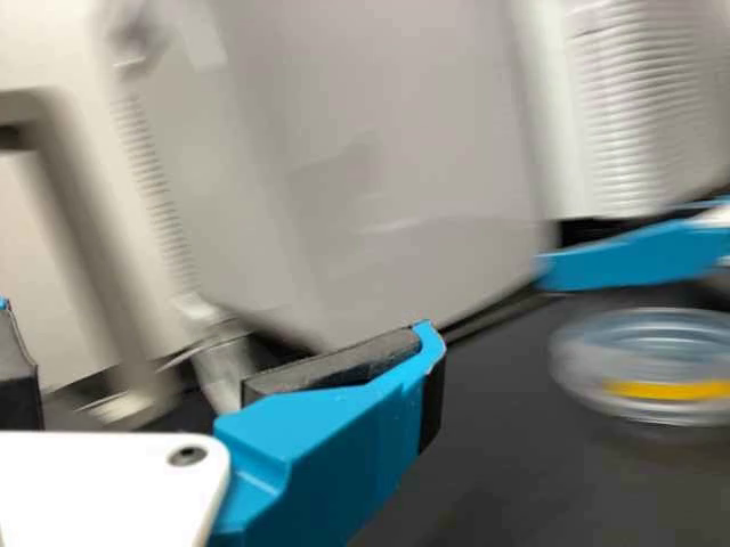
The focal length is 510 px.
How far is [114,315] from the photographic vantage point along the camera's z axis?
332mm

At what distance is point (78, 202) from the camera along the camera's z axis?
31.7 cm

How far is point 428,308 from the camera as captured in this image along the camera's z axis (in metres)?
0.40

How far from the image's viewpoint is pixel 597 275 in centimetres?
37.1

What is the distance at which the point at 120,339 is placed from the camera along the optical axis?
1.100ft

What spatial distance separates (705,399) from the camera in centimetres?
22.5
